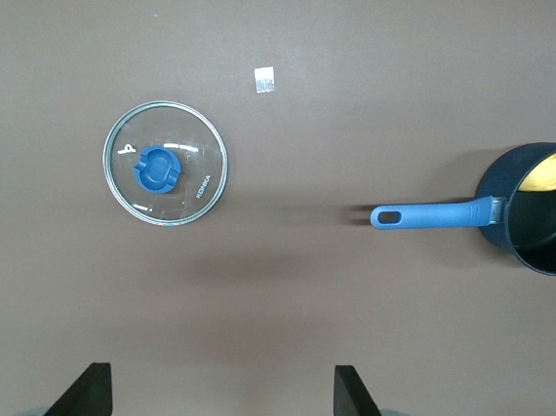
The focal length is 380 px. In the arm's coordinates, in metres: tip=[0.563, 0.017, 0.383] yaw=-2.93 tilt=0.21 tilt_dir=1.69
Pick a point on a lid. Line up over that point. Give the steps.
Lid: at (164, 156)
Where the gripper would land: (246, 191)
Offset right in the image ≈ -0.102 m
Offset up in the image ≈ 0.057 m
Image right, in the arm's axes = (cos(yaw), sin(yaw)) = (cos(-2.93), sin(-2.93)) = (-0.978, -0.210)
Image up, in the arm's axes = (-sin(yaw), cos(yaw)) = (0.210, -0.978)
Move = offset right · image right + offset up · image up = -0.102 · (-0.978, -0.210) + 0.057 · (0.210, -0.978) = (0.112, -0.034) m
Goal = tip + move = (0.563, 0.017) + (0.112, -0.034) = (0.675, -0.017) m
Length of the move = √(0.112² + (-0.034)²) = 0.117 m
Lined up to begin with (within 0.02 m)? 0.117 ≥ 0.02, so no
